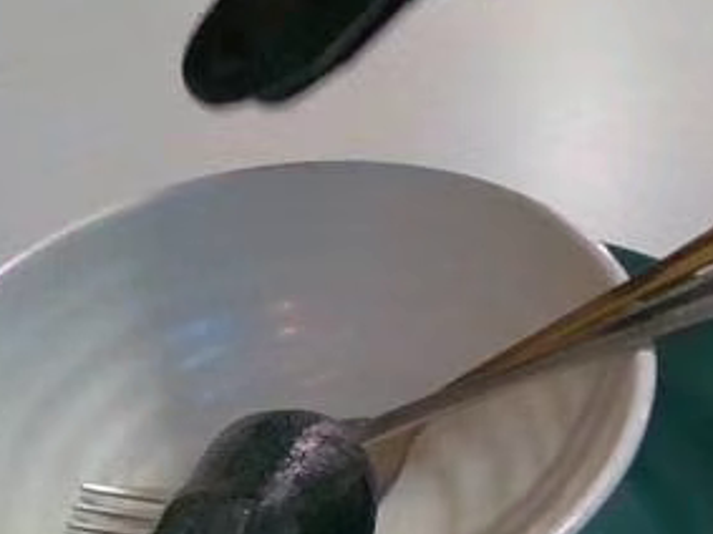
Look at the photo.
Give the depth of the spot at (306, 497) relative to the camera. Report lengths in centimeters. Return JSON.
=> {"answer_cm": 8.2}
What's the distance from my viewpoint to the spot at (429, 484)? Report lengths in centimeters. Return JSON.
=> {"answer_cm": 23.7}
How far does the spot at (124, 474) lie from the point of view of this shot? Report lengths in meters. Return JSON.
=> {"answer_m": 0.239}
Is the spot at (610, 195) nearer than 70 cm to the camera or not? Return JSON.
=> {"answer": true}
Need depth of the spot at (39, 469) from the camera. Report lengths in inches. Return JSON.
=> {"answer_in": 8.9}
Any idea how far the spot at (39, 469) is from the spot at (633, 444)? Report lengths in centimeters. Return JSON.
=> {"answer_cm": 12.9}
